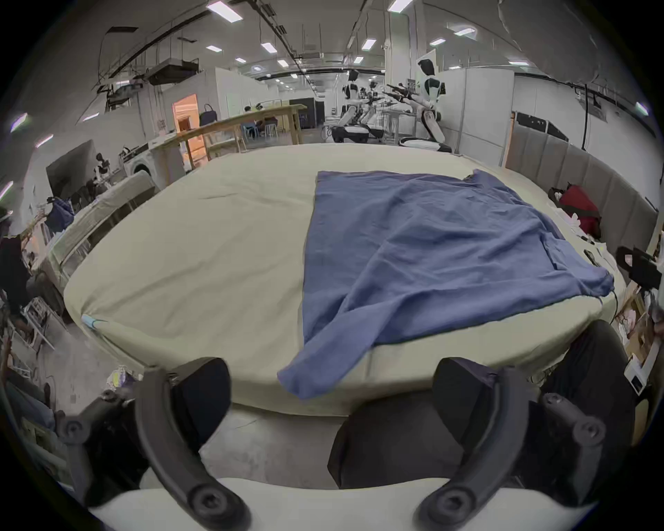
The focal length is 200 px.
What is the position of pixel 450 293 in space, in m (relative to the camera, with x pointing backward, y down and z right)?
(-0.179, 0.028, 0.123)

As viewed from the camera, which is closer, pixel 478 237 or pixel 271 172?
pixel 478 237

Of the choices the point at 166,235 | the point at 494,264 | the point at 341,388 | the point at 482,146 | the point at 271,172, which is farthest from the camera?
the point at 482,146

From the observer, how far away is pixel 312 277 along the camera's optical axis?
0.214m

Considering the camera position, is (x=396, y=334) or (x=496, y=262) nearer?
(x=396, y=334)

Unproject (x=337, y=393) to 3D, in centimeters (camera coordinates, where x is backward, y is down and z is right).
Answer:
(-14.2, 10.6, 0.4)

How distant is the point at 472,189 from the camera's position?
396mm

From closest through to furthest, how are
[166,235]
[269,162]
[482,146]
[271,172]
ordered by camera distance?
[166,235] → [271,172] → [269,162] → [482,146]

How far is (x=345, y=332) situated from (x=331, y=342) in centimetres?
1.3

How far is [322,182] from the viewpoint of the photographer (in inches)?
16.89

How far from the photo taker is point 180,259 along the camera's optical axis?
252 millimetres

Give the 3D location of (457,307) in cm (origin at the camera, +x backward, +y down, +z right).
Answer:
(-16.9, 4.1, 12.5)

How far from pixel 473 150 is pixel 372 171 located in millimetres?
3176

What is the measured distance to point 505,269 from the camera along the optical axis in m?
0.195

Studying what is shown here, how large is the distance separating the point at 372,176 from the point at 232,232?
1.160 feet

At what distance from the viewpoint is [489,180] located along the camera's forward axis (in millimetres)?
441

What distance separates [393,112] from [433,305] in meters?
4.314

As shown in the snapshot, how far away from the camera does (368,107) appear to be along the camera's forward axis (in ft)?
12.094

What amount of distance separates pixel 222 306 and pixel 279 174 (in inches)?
18.05

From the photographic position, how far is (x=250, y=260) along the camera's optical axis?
0.242 meters

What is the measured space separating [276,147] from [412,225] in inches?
41.40

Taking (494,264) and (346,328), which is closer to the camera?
(346,328)

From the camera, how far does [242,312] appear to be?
0.185m
